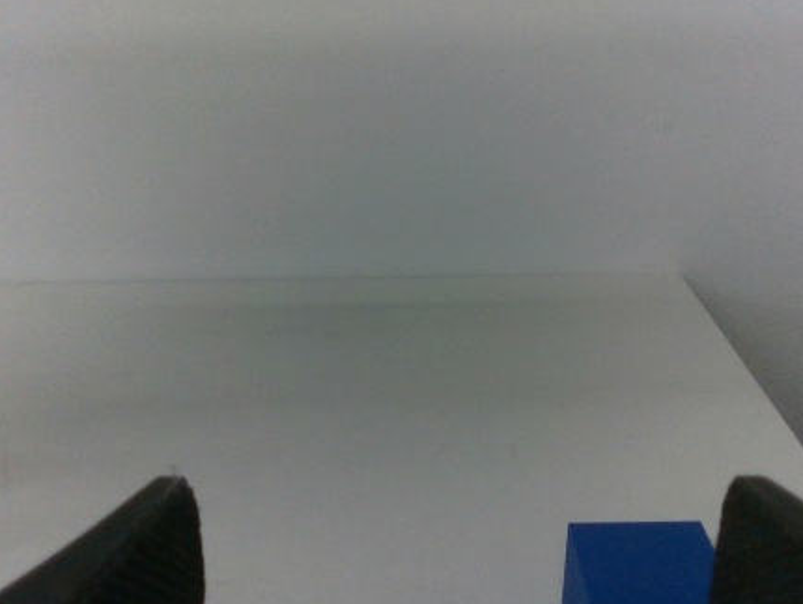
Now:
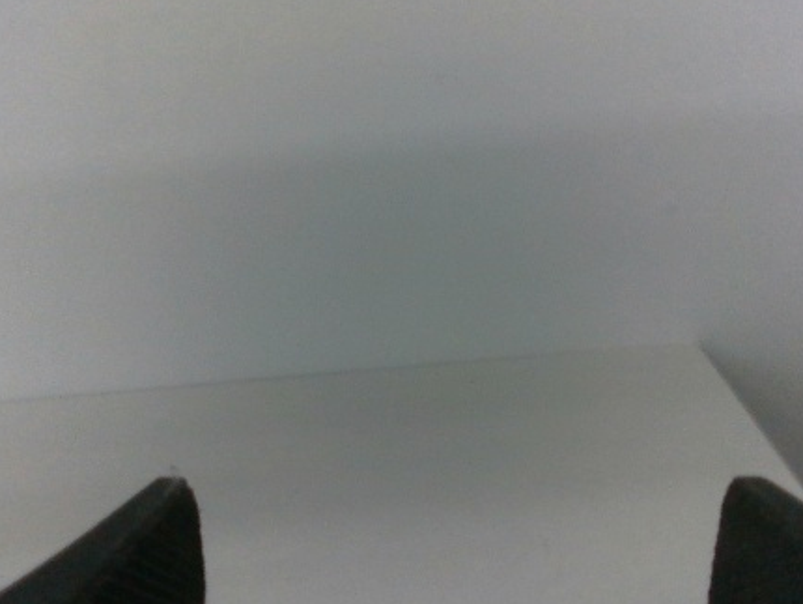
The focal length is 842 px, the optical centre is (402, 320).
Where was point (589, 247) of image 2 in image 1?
[579, 161]
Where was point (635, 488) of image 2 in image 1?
[612, 396]
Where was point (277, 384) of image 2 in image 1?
[249, 285]
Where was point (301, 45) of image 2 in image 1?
out of view
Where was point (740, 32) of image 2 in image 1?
out of view
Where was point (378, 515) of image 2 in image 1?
[347, 408]
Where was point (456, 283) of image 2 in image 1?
[440, 190]
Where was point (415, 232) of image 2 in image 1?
[401, 133]
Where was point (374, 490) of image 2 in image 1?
[344, 386]
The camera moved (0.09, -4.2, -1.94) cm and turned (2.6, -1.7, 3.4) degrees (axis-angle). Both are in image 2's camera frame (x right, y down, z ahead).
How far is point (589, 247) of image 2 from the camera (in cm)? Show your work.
Same point in image 1: (579, 161)
Lens distortion: small
Corrected for the turn = (579, 161) rotated by (-2.6, 1.7, -3.4) degrees = (595, 188)
Shift in y = 188 - 247 = -59 px
Pixels from centre = 188 - 320 = -132 px
Depth = (focal length * move down - pixels from centre * move ahead) / shift = (842 * (-4.2) - (-132) * (-1.94)) / (-59) = (-3536.4 - 256.08) / (-59) = -3792.48 / (-59) = 64.3 cm
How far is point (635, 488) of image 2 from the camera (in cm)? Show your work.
Same point in image 1: (612, 396)
Lens distortion: small
Corrected for the turn = (612, 396) rotated by (-2.6, 1.7, -3.4) degrees = (645, 422)
Shift in y = 422 - 488 = -66 px
Pixels from centre = 422 - 320 = 102 px
Depth = (focal length * move down - pixels from centre * move ahead) / shift = (842 * (-4.2) - 102 * (-1.94)) / (-66) = (-3536.4 - (-197.88)) / (-66) = -3338.52 / (-66) = 50.6 cm
